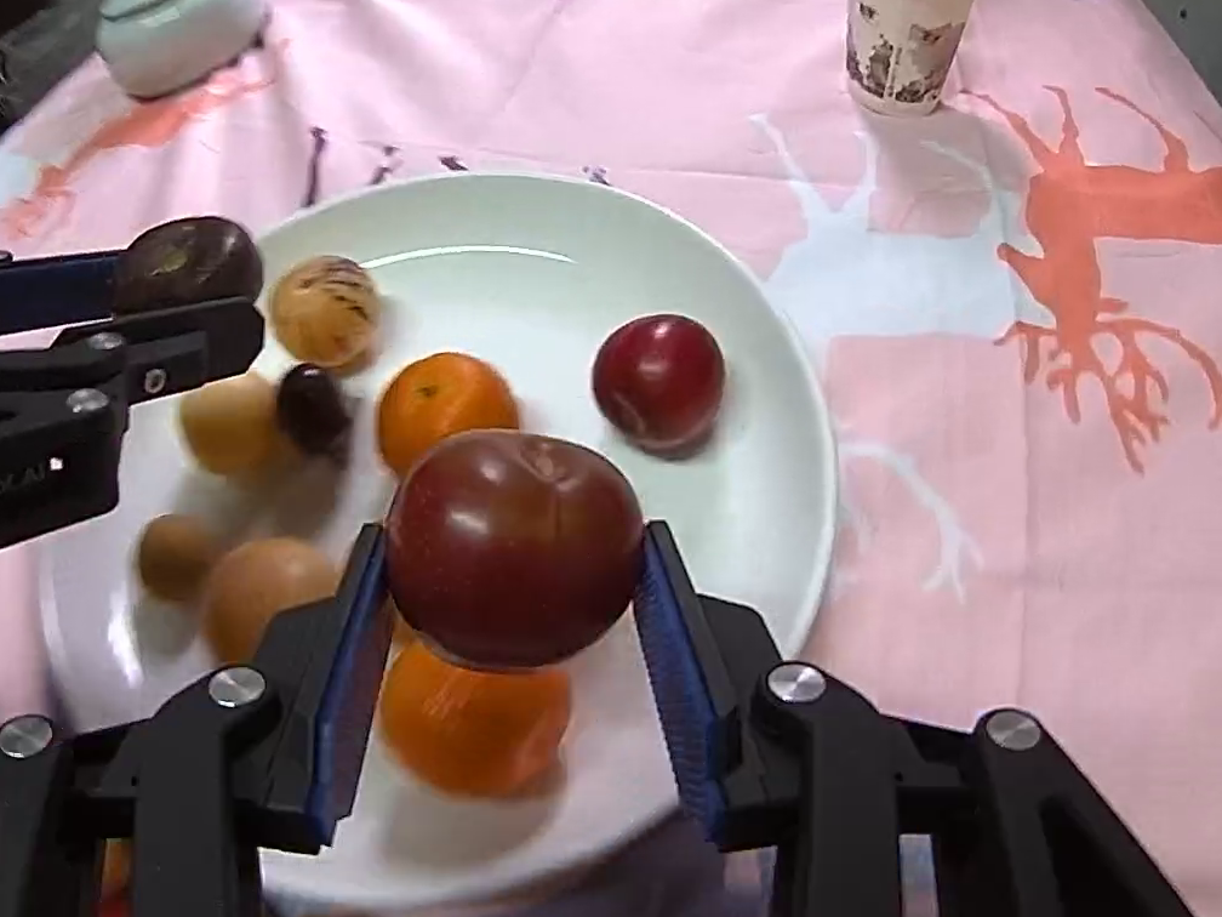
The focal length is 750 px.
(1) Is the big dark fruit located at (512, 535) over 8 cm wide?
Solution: No.
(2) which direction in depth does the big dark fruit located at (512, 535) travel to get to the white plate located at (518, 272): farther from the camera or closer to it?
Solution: farther
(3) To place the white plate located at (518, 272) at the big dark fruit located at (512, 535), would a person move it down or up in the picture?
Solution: down
